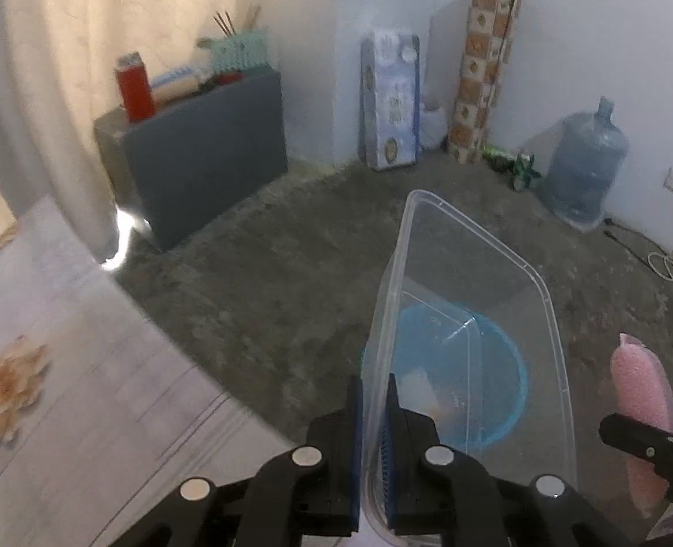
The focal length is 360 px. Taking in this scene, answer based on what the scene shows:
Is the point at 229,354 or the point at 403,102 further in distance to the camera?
the point at 403,102

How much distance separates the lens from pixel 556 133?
1127 millimetres

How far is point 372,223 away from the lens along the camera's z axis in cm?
104.8

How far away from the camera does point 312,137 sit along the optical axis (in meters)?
1.230

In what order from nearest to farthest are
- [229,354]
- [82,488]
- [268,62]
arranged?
[82,488], [229,354], [268,62]

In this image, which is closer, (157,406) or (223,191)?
(157,406)

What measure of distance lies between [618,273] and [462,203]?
603mm

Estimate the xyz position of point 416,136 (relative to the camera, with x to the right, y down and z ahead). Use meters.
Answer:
(0.282, -0.505, 1.213)

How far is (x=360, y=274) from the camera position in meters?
0.897

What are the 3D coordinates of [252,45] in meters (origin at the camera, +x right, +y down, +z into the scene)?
(-0.265, -0.691, 0.902)

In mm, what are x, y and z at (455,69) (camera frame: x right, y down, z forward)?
(474, -865, 1254)

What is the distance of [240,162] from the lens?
41.45 inches

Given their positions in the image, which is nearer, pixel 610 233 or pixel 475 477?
pixel 475 477

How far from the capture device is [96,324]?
0.235 metres

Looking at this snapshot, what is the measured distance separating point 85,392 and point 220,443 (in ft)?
0.372

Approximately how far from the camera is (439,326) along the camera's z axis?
18.6cm

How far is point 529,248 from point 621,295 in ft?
1.158

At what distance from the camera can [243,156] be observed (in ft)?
3.451

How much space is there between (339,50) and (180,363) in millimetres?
1087

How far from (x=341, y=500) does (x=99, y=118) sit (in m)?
1.186

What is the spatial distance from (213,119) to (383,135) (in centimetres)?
58.0

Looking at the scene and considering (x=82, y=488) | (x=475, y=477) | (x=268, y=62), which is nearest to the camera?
(x=475, y=477)

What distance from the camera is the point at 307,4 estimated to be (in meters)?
0.901
